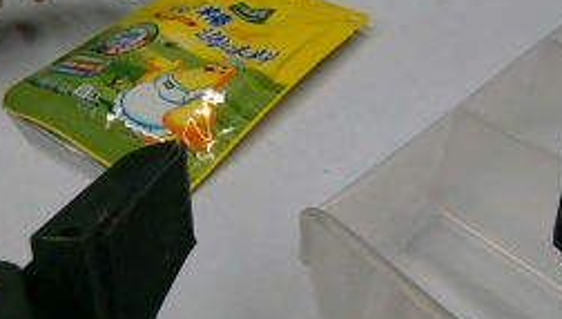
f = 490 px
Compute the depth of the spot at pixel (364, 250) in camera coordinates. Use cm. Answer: 11.1
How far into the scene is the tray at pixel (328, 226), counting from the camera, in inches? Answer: 4.6
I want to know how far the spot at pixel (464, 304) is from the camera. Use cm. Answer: 19.6
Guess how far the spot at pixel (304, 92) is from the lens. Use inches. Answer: 12.0
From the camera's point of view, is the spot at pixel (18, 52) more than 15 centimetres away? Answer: Yep.
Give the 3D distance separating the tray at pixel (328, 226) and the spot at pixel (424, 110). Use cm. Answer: 19.0
